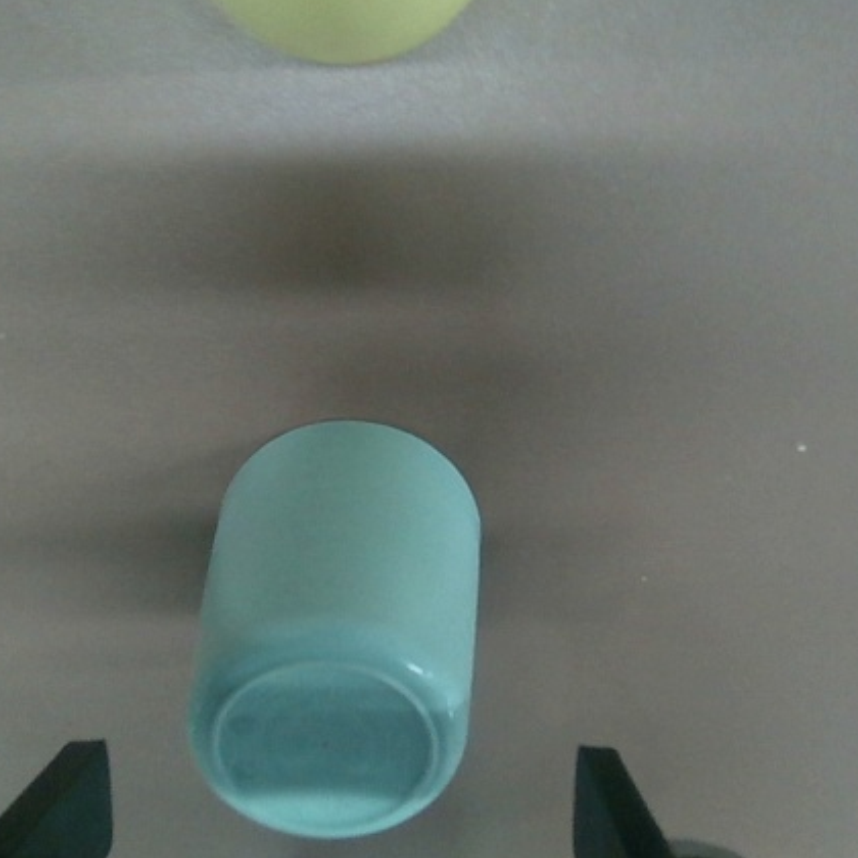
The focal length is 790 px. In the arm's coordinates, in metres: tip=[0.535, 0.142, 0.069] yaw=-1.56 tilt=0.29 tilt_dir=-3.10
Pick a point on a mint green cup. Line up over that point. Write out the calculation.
Mint green cup: pixel (338, 658)
Where the gripper would land: (351, 764)
Gap right in the image ≈ -0.001 m
Gap up in the image ≈ 0.034 m
Image right, in the arm's axes = (cos(yaw), sin(yaw)) = (cos(-1.56), sin(-1.56)) = (0.011, -1.000)
Image up, in the arm's axes = (-sin(yaw), cos(yaw)) = (1.000, 0.011)
Move = gap right * image right + gap up * image up = -0.001 * (0.011, -1.000) + 0.034 * (1.000, 0.011) = (0.034, 0.001) m
Goal = tip + move = (0.535, 0.142) + (0.034, 0.001) = (0.569, 0.143) m
Distance to move = sqrt(0.034^2 + 0.001^2) = 0.034 m
Lined up already (within 0.02 m)? 0.034 >= 0.02, so no
